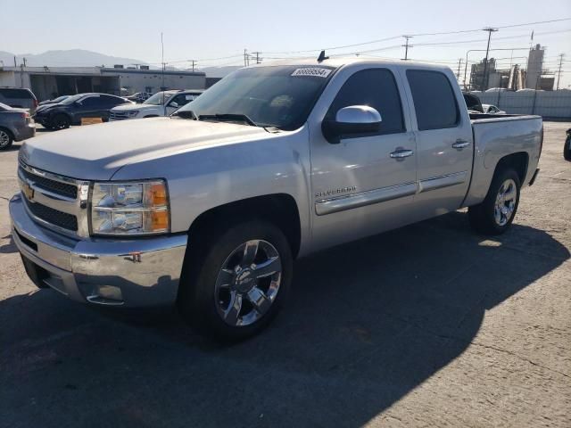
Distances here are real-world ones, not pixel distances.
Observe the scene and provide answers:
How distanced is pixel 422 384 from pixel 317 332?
0.86m

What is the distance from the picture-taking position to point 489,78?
71.6m

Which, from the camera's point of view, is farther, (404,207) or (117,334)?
(404,207)

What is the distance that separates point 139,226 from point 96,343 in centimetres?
108

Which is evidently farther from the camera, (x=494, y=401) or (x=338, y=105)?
(x=338, y=105)

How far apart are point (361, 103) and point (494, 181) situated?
2471 mm

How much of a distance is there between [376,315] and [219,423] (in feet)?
5.45

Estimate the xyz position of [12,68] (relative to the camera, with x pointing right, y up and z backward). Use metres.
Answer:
(-25.62, 13.67, -45.66)

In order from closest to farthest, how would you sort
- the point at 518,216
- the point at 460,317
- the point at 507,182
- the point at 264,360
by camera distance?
1. the point at 264,360
2. the point at 460,317
3. the point at 507,182
4. the point at 518,216

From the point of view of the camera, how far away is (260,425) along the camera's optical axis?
2520mm

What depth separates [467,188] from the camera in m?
5.09

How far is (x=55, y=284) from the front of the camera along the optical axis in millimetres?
2971

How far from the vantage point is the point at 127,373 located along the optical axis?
2.95 m

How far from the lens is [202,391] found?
110 inches

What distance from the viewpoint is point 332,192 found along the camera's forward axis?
3592mm

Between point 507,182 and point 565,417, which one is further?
point 507,182

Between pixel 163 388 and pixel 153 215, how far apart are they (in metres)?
1.01

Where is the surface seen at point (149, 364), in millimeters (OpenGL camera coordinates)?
(-852, -942, -3053)

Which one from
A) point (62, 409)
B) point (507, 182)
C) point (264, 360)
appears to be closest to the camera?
point (62, 409)

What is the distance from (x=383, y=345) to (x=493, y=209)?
10.1 feet

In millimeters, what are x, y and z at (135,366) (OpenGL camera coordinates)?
(-933, -944, -3025)

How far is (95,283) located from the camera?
107 inches

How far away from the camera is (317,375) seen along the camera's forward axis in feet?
9.73
